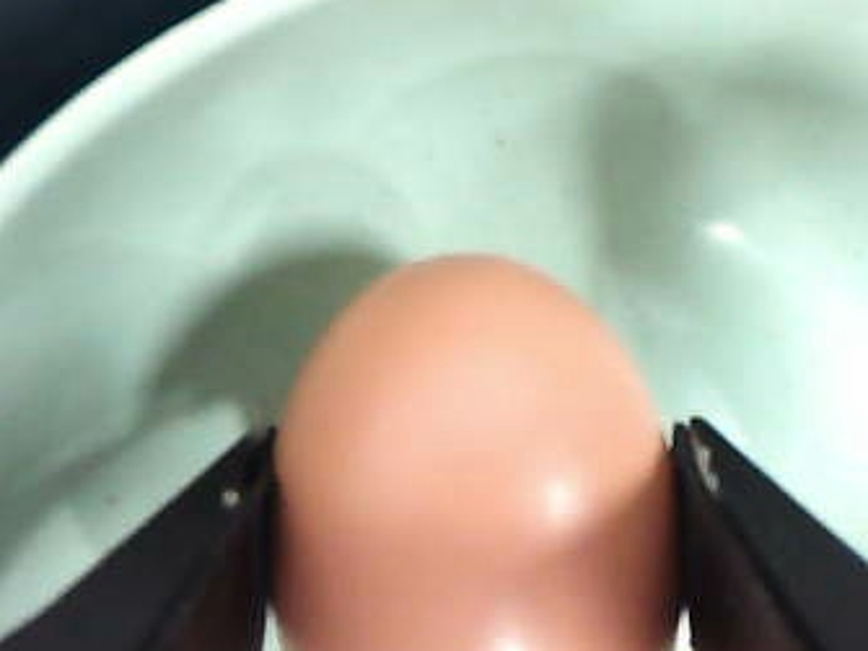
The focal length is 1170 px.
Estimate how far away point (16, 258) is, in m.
0.10
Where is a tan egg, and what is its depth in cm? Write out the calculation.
Pixel: (480, 530)
Edge pixels: (278, 530), (674, 530)
Size in the image = 674 − 278 = 396 px
Real size ≈ 3.7 cm
Depth = focal length × real size ÷ size in the image = 1170 × 3.7 ÷ 396 = 10.9 cm
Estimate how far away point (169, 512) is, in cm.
10.4
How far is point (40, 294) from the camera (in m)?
0.10
